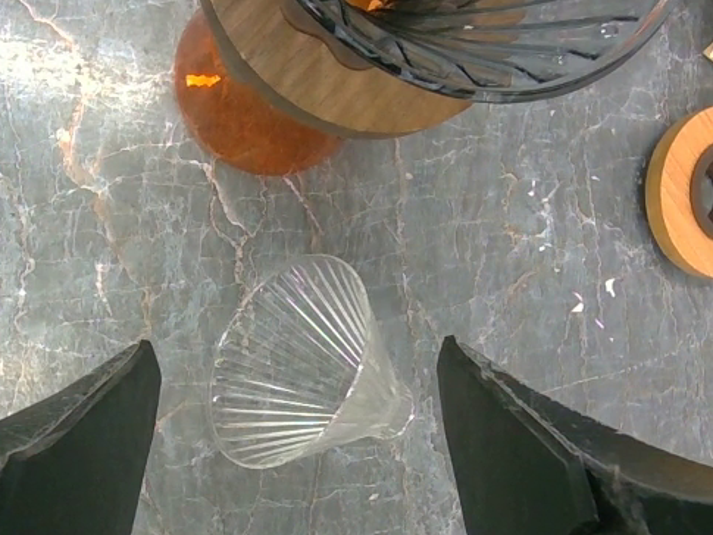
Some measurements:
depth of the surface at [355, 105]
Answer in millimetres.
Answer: 176 mm
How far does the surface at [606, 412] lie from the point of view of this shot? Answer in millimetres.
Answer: 384 mm
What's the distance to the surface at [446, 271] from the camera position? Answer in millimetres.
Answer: 346 mm
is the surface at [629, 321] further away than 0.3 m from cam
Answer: yes
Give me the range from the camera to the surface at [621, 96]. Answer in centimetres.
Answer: 38.4 cm
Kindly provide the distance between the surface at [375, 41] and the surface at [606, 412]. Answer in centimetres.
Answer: 32.5 cm
